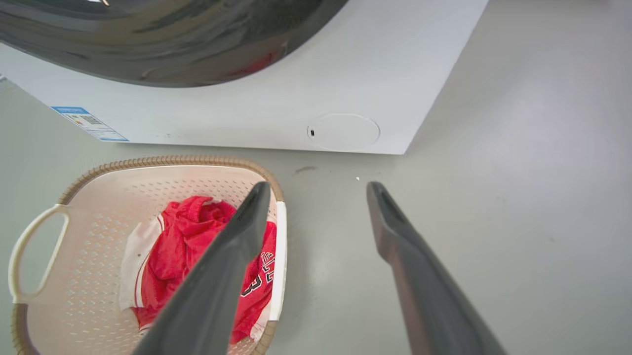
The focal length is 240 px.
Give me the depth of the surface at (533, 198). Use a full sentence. In camera coordinates, the surface at (533, 198) has a depth of 411 mm.
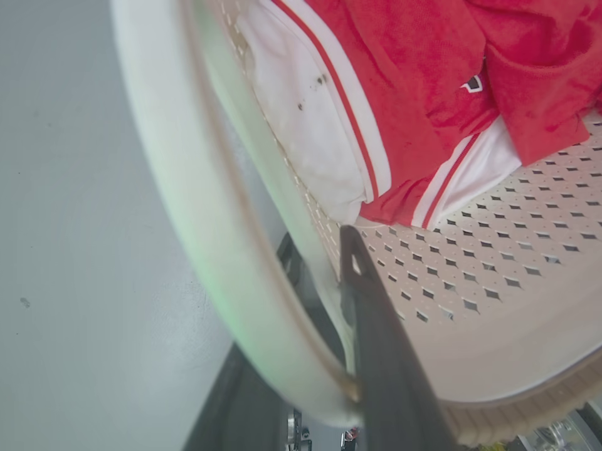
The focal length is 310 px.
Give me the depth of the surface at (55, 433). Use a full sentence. In camera coordinates, the surface at (55, 433) has a depth of 462 mm.
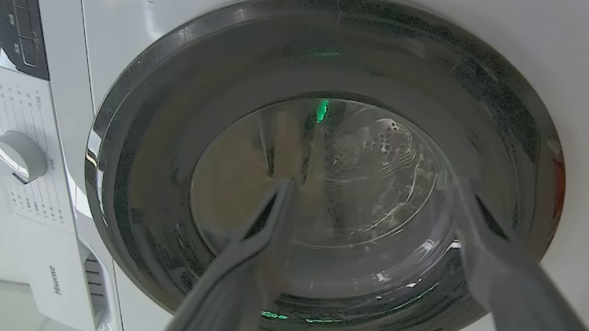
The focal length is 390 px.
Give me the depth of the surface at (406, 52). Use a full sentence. In camera coordinates, the surface at (406, 52) has a depth of 299 mm.
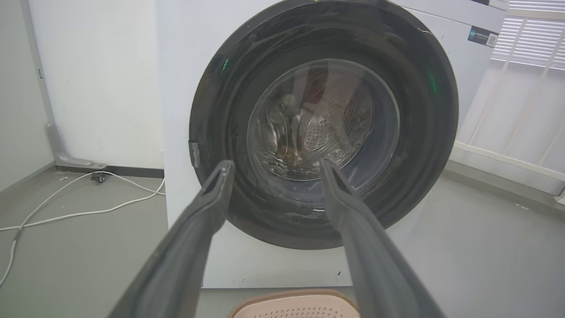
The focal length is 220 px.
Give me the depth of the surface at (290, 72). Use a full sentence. In camera coordinates, the surface at (290, 72) has a depth of 372 mm.
